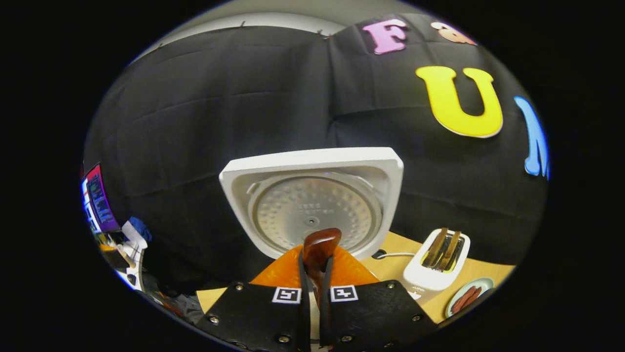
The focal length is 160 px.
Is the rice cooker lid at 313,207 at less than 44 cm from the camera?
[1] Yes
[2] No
1
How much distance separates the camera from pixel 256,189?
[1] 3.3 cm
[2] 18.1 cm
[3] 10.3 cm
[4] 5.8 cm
2
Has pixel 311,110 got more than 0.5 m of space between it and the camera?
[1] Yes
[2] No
1
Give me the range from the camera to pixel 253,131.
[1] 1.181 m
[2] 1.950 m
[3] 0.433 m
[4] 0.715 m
4
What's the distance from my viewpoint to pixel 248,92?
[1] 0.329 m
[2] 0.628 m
2
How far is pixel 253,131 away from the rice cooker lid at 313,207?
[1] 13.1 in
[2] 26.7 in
2
